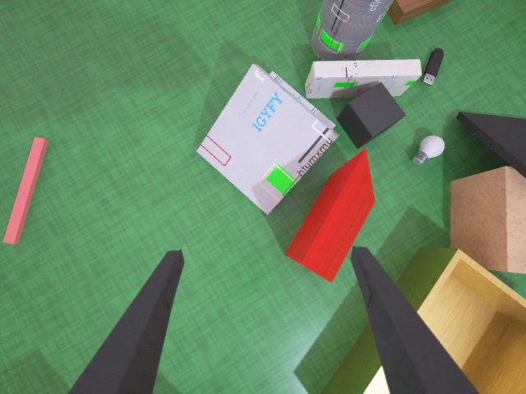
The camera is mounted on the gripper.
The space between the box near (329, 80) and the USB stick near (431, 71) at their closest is 0.03 m.
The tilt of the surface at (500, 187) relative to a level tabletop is 90 degrees.
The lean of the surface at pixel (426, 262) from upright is 0 degrees.
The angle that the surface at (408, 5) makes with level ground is 1 degree.
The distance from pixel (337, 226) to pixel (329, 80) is 0.16 m.
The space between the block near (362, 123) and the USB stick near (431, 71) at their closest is 0.07 m.
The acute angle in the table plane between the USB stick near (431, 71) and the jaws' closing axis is 66 degrees.
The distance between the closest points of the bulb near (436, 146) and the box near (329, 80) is 0.06 m.
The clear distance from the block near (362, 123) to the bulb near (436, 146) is 0.04 m.
